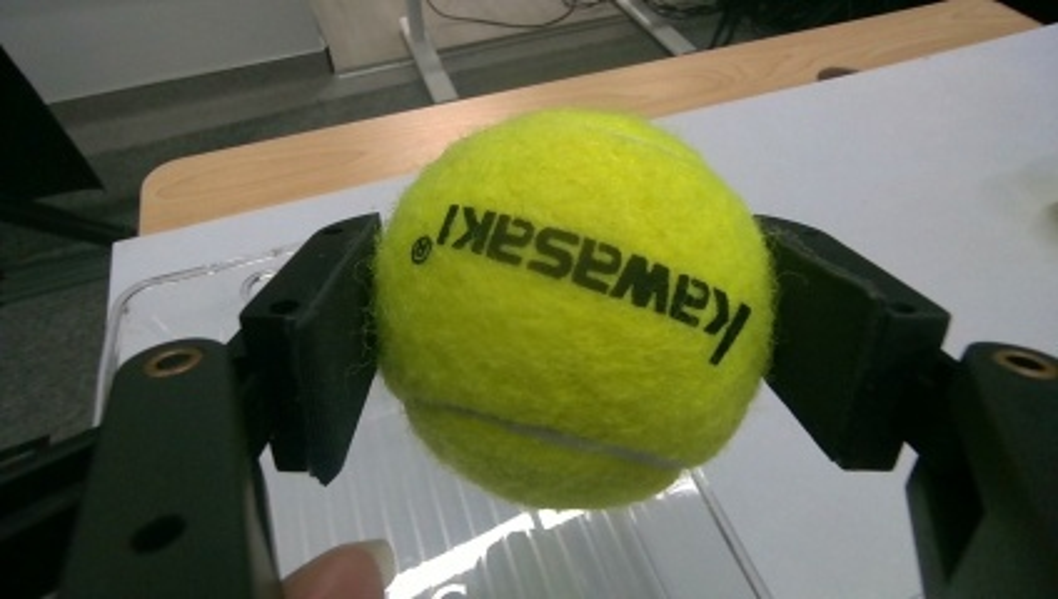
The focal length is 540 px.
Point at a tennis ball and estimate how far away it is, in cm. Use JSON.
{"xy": [575, 283], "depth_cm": 7.7}
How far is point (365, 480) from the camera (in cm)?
21.4
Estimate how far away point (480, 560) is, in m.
0.196
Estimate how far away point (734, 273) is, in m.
0.083
